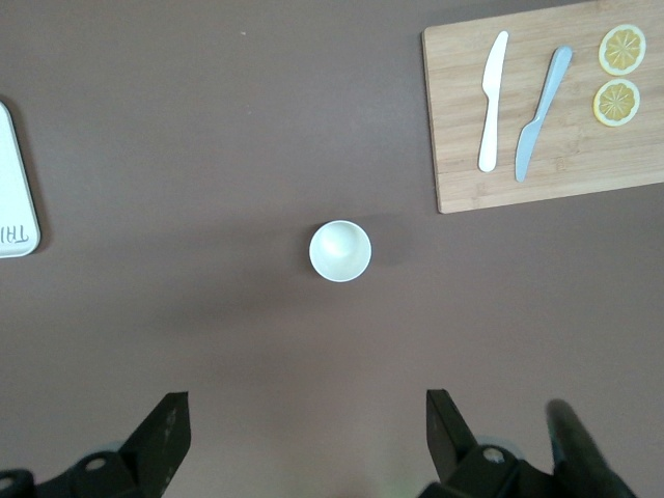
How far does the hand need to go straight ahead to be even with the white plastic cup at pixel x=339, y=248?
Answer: About 41.0 cm.
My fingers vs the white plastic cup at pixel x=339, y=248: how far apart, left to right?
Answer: Right 2.2 cm.
